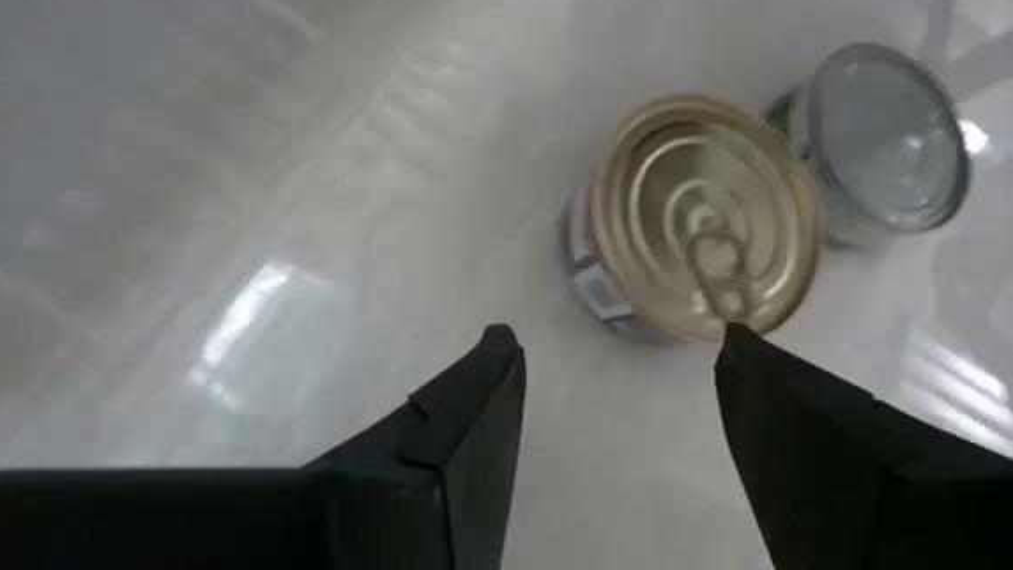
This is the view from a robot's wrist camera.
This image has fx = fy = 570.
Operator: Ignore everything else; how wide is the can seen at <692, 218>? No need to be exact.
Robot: 79 millimeters
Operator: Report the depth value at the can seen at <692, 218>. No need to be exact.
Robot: 187 millimeters
